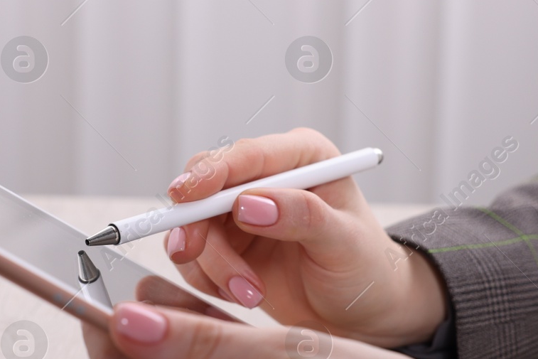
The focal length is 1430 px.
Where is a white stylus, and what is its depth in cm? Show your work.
Position in the image: (231, 195)
Edge pixels: (85, 240), (383, 154)
Apparent size = sqrt((383 - 85)**2 + (240 - 154)**2) = 310 px
Real size ~ 14.4 cm
Distance from the camera = focal length * real size / apparent size = 1430 * 14.4 / 310 = 66.4 cm
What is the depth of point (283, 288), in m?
0.747
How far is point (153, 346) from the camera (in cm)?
49.0
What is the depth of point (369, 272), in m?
0.702
